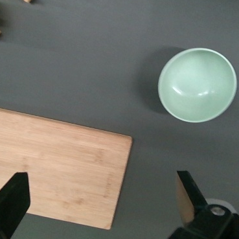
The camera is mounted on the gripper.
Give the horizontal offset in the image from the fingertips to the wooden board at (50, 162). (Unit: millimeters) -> That's 140 mm to the left.
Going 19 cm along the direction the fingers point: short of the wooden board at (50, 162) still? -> yes
